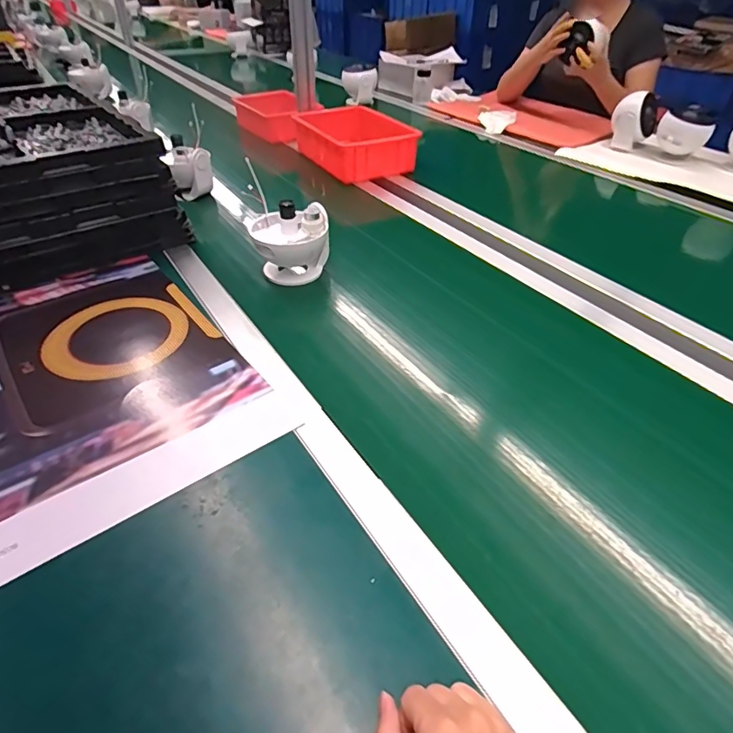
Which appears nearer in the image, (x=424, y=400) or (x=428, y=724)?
(x=428, y=724)

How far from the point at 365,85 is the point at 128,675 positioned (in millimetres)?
1746

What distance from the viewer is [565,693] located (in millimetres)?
369

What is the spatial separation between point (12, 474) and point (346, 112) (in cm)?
107.3

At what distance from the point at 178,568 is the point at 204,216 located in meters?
0.85

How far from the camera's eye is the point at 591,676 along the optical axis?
36.6 cm

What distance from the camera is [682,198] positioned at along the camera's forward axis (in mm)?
1095

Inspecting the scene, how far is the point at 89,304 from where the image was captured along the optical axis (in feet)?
2.34

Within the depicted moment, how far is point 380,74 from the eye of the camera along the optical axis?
1777mm

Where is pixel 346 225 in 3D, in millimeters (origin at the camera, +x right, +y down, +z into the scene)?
(-51, -348, 1212)

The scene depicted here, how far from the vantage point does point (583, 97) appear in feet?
5.22

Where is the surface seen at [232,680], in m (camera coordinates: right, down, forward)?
(-0.096, 0.224, 0.349)

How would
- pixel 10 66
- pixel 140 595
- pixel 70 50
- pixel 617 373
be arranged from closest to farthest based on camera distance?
pixel 140 595 < pixel 617 373 < pixel 10 66 < pixel 70 50

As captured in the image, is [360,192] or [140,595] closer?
[140,595]

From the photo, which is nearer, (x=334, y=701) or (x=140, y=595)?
(x=334, y=701)

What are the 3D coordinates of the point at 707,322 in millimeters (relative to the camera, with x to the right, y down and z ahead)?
(925, -119, 1328)

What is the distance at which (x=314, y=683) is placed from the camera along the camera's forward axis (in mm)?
343

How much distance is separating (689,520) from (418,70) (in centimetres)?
154.1

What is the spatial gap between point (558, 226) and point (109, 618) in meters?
1.60

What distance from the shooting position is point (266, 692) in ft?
1.12

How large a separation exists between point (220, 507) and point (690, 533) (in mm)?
833

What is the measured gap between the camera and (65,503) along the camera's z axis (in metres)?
0.45

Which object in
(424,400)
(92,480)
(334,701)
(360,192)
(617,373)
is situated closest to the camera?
(334,701)
